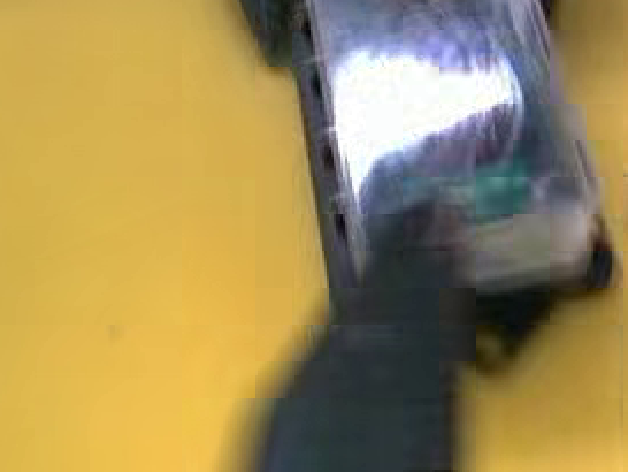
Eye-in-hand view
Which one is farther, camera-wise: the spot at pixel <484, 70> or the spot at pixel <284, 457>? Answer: the spot at pixel <484, 70>
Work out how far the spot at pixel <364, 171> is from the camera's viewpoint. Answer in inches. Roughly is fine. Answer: 6 inches
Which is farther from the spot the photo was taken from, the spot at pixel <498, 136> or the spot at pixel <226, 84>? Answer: the spot at pixel <226, 84>
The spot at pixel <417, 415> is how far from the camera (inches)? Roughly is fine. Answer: 3 inches
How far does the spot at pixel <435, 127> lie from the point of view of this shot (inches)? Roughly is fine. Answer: 6 inches
